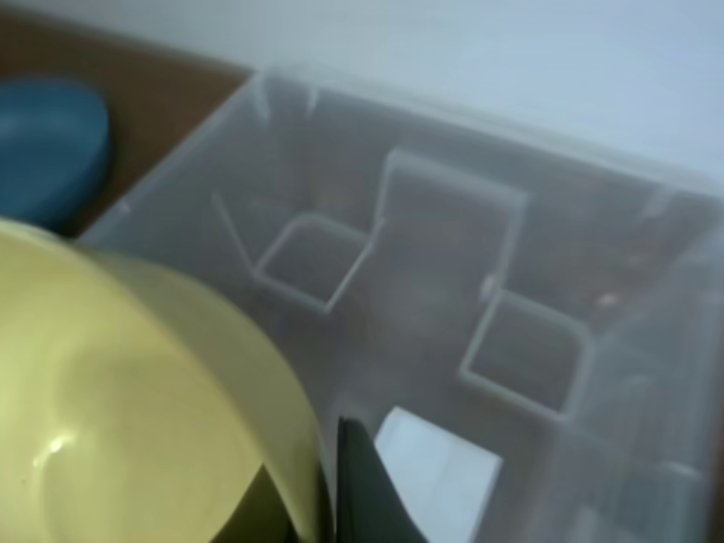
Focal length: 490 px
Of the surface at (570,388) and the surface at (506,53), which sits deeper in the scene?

Looking at the surface at (570,388) and the surface at (506,53), the one further back is the surface at (506,53).

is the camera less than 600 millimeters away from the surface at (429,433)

yes

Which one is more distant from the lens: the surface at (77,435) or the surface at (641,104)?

Of the surface at (77,435) and the surface at (641,104), the one farther from the camera is the surface at (641,104).

